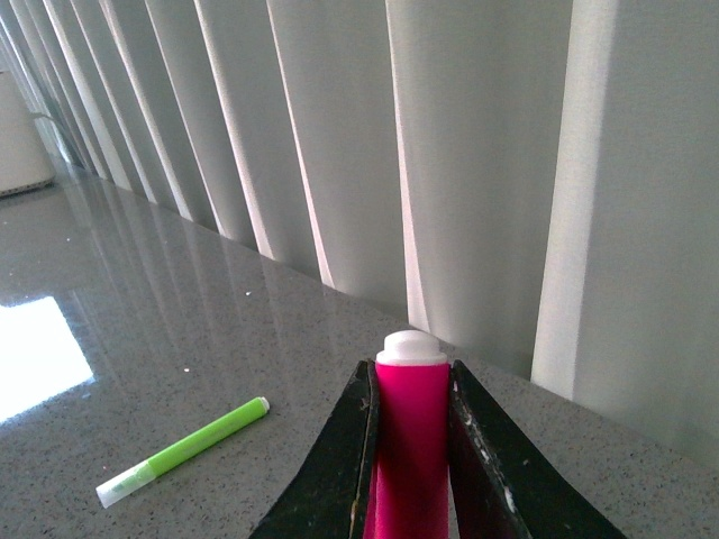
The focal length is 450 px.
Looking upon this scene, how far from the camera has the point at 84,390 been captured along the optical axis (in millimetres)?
449

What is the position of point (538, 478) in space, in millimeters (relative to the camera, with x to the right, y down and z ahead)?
(26, 29, 64)

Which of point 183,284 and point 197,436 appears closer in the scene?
point 197,436

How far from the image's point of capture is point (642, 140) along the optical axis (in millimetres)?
252

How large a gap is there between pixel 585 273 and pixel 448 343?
0.175m

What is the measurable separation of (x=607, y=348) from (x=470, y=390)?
0.957 ft

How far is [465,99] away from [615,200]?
14.3 cm

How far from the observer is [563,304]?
0.322 meters

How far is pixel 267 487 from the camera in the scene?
31.7 centimetres

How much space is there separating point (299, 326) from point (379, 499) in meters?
0.425

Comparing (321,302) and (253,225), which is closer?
(321,302)

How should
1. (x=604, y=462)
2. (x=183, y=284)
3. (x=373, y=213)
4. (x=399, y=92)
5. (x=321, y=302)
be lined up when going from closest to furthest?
(x=604, y=462) → (x=399, y=92) → (x=373, y=213) → (x=321, y=302) → (x=183, y=284)

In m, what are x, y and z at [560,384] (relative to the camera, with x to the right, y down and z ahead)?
(0.163, 0.089, 0.362)

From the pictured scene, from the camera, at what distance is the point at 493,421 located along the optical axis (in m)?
0.077

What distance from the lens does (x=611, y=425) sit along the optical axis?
32.6 cm

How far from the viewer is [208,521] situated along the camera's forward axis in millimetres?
299

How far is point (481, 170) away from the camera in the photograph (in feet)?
1.232

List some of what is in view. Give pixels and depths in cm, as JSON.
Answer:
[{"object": "pink pen", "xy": [410, 450], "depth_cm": 8.5}]
